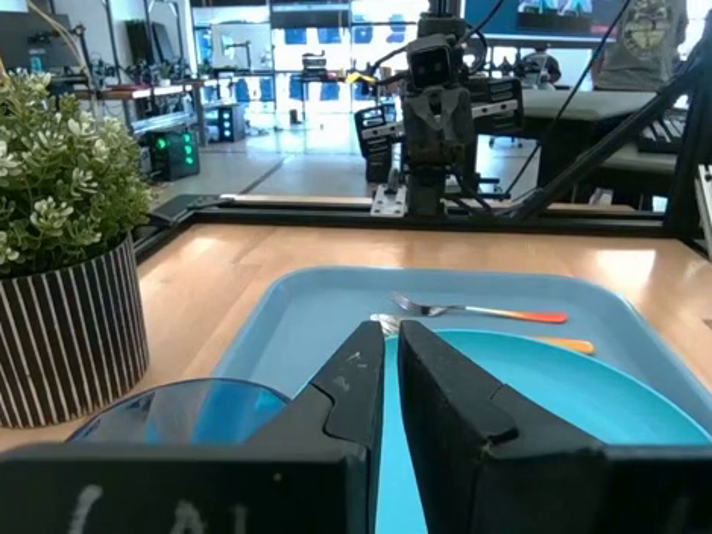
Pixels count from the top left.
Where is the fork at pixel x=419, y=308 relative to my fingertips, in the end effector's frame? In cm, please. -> 6.2 to the right, 15.6 down and 36.0 forward
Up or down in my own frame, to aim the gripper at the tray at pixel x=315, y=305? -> down
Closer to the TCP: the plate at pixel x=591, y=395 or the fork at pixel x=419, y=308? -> plate
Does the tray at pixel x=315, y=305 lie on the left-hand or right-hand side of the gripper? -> left
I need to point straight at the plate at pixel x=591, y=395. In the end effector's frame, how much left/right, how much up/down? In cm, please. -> 16.7 to the right and 15.5 down
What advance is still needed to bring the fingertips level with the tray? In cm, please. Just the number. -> 37.0
